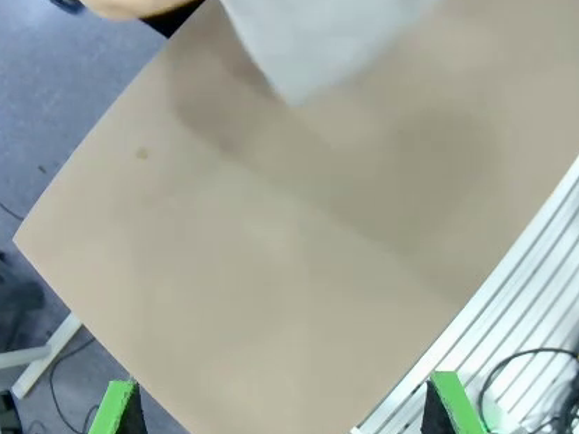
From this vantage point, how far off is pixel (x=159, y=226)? About 0.729 m.
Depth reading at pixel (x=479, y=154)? About 0.674 m.
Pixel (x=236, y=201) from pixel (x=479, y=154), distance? About 0.349 m.
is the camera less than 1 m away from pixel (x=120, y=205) Yes.
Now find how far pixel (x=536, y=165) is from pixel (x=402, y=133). About 0.199 m.
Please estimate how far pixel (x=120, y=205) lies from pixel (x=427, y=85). About 0.488 m.
